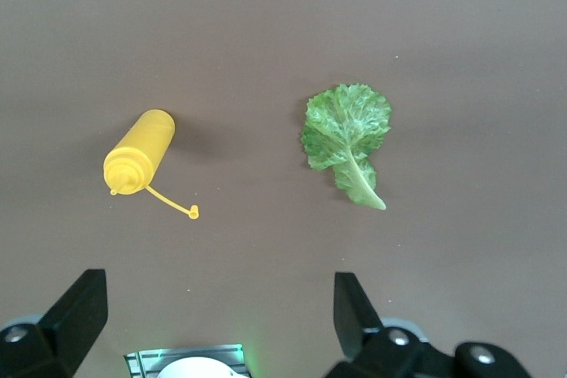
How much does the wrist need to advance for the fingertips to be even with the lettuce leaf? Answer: 326 mm forward.
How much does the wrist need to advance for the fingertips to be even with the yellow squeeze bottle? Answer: 196 mm forward.
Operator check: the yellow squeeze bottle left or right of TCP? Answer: Left for the yellow squeeze bottle.
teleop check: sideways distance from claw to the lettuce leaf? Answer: Something like 134 mm to the right.
